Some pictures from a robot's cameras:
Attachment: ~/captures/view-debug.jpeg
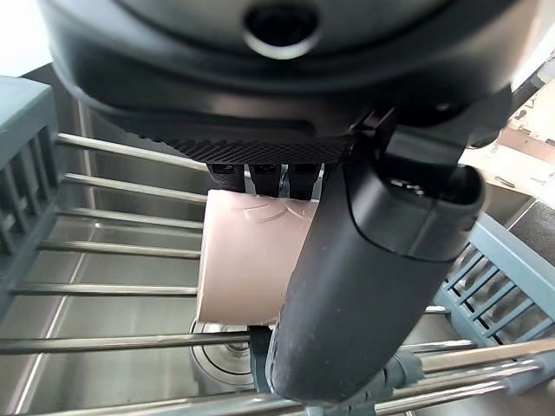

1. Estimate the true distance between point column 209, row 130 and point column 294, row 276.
0.058 m
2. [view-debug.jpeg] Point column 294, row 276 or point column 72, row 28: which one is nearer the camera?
point column 72, row 28
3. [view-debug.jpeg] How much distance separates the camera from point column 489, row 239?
0.228 m
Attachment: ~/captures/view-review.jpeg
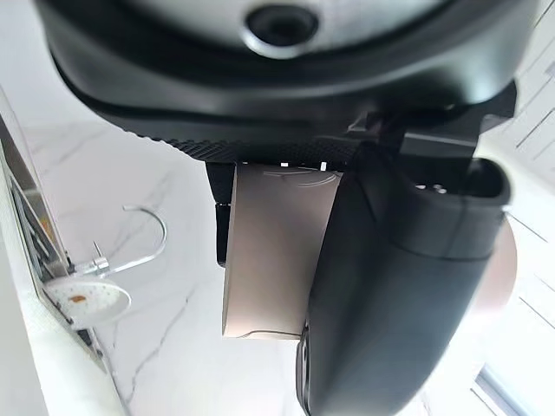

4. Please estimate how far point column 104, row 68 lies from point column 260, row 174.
0.052 m
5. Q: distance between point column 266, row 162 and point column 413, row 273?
0.062 m
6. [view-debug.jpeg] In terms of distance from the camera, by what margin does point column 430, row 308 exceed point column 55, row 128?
0.094 m
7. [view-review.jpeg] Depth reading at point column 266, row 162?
0.097 m
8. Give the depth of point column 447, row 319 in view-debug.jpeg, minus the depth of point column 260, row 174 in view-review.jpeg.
0.156 m
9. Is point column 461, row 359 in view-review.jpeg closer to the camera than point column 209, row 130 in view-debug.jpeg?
no
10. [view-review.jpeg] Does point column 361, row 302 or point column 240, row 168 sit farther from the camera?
point column 240, row 168
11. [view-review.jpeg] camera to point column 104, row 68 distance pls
0.049 m
